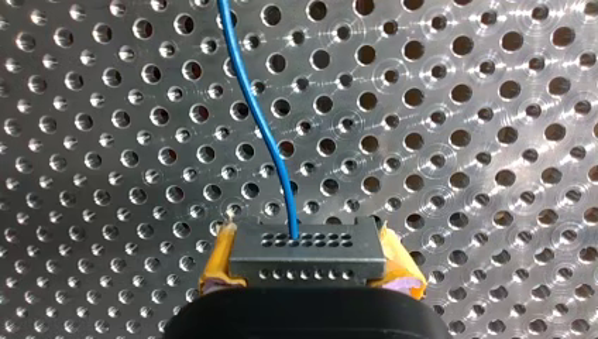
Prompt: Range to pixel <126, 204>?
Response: It's about 8.8 in away.

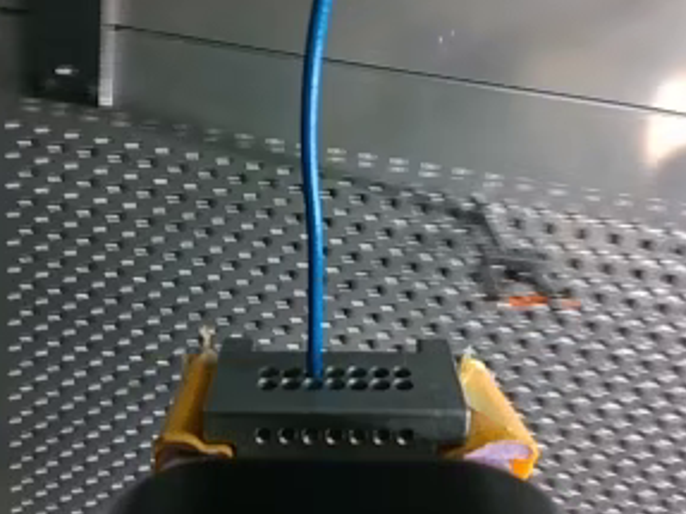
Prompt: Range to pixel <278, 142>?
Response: It's about 18.1 in away.

